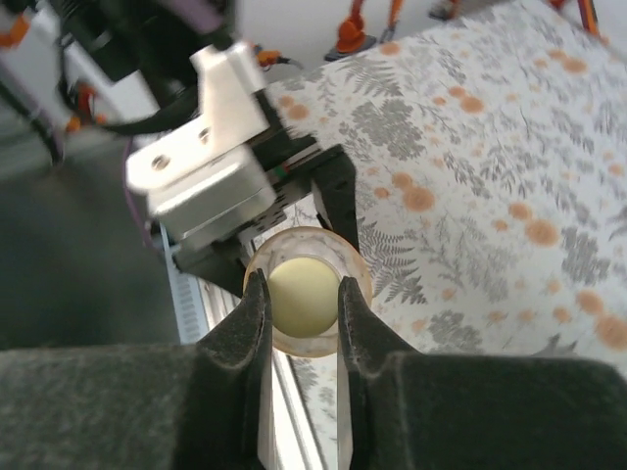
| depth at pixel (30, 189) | 70 cm |
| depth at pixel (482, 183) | 58 cm |
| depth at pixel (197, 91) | 21 cm |
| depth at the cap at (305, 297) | 14 cm |
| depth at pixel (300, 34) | 77 cm |
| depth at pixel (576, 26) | 73 cm |
